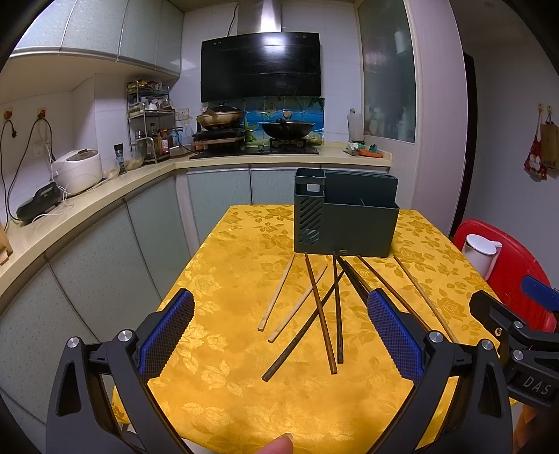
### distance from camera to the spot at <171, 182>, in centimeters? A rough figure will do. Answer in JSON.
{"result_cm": 106}

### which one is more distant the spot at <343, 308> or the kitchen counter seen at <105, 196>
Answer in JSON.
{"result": "kitchen counter seen at <105, 196>"}

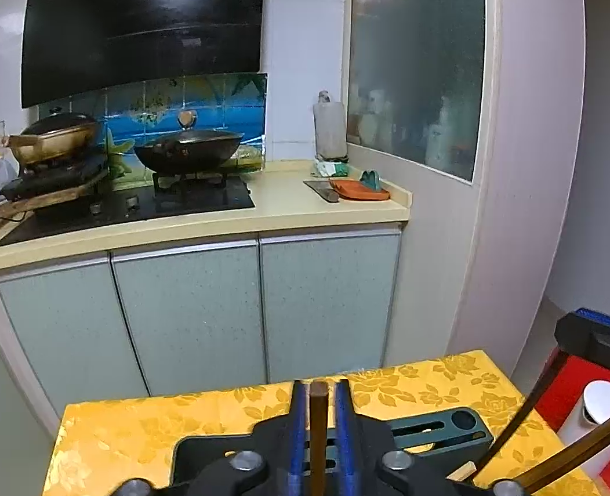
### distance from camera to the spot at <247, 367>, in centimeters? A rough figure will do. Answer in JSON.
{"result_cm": 98}

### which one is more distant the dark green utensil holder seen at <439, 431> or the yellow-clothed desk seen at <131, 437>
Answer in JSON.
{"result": "yellow-clothed desk"}

